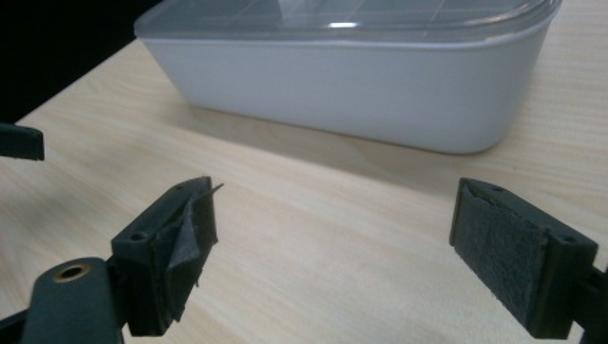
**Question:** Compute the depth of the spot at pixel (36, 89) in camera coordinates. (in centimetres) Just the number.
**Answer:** 51.7

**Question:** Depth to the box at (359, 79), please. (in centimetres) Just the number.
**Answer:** 18.5

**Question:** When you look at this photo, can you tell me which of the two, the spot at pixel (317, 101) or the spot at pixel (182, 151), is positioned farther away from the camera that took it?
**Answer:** spot at pixel (182, 151)

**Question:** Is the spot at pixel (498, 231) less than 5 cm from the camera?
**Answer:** nope

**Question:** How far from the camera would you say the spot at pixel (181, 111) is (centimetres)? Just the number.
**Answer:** 32.1

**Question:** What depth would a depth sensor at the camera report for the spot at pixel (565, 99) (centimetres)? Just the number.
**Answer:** 21.2

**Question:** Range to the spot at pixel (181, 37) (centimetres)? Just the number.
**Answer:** 23.7

